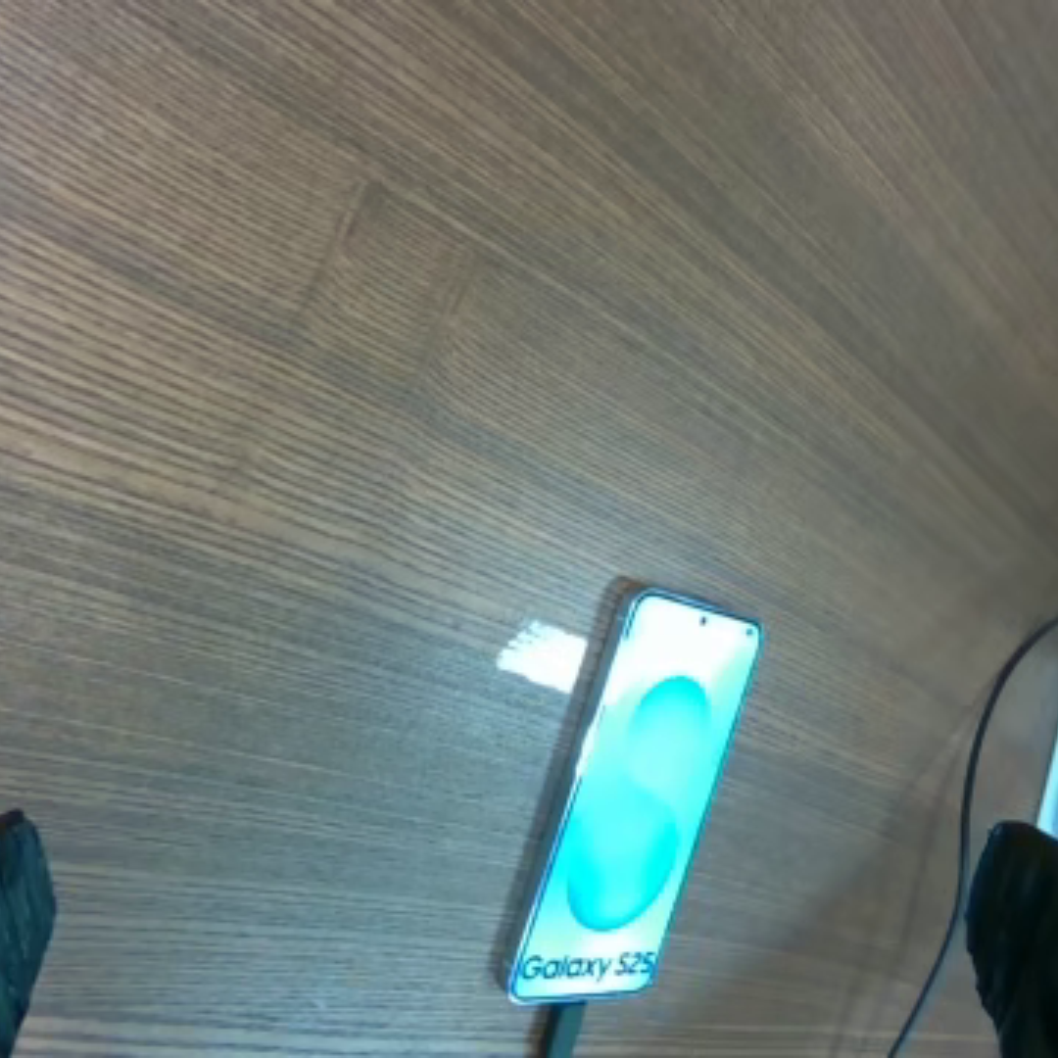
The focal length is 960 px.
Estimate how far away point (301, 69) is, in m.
0.226
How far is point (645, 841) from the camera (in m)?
0.338
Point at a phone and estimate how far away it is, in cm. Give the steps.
Pixel: (683, 650)
Edges: (573, 1000), (698, 602)
Size in pixels = √((698 - 573)² + (1000 - 602)²) = 417 px
Actual size ≈ 14.6 cm
Depth = focal length · actual size / size in pixels = 960 · 14.6 / 417 = 33.6 cm
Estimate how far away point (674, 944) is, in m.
0.372
